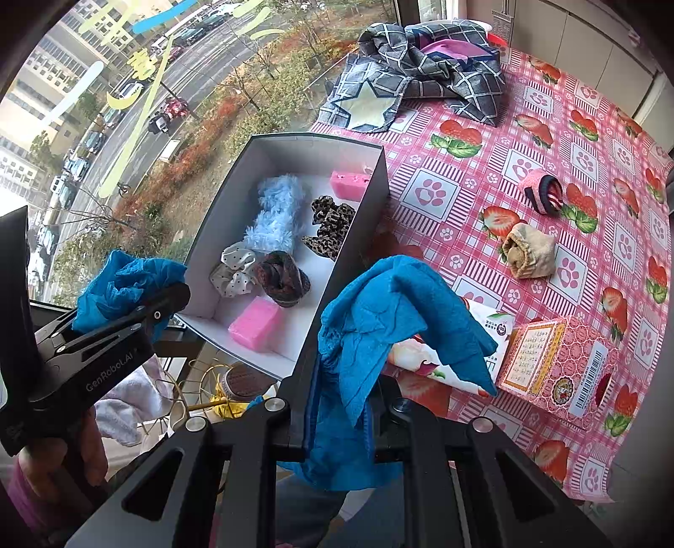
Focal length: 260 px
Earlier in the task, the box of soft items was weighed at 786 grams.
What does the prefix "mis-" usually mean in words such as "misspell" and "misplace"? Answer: The prefix "mis-" usually means wrongly or badly.
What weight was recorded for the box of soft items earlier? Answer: 786 grams
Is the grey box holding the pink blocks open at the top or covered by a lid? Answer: open at the top
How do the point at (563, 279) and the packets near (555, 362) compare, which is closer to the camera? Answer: packets near (555, 362)
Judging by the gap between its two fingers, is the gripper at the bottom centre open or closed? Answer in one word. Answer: Open
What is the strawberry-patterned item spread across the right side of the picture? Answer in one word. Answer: Tablecloth
